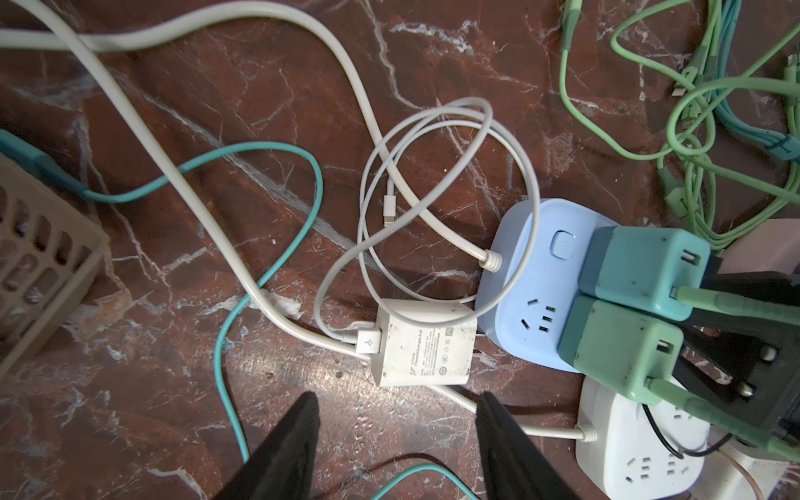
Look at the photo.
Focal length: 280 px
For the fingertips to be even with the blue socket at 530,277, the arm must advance 8.4 cm.
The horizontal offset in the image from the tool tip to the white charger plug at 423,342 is 1.7 cm right.
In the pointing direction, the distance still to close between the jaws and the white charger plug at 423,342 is 6.4 cm.
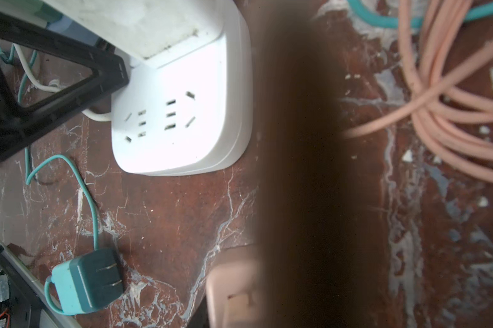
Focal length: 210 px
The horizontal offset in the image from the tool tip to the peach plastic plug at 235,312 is 0.3 cm left.
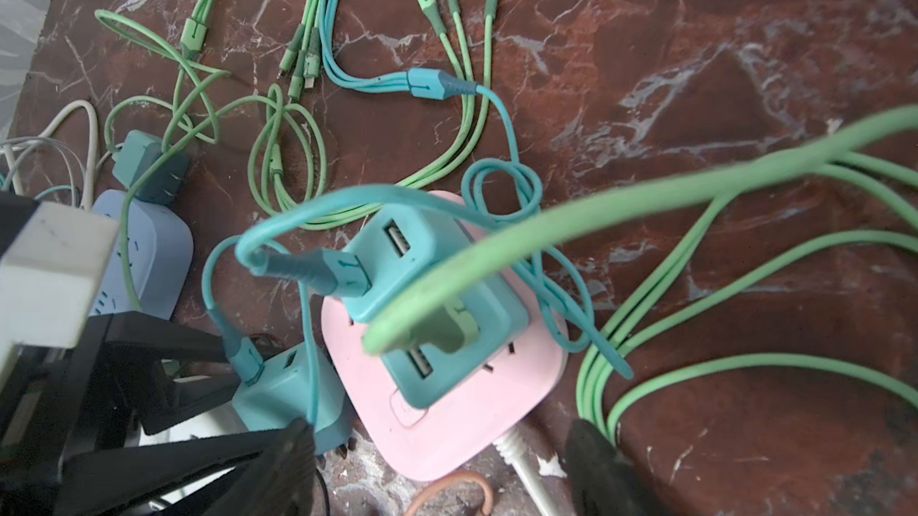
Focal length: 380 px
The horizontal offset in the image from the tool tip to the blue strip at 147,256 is 19.7 cm left.
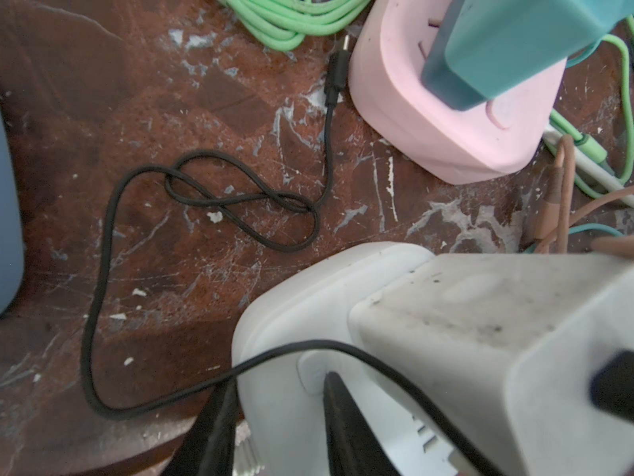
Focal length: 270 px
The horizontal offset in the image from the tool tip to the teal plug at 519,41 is 7.2 cm right.
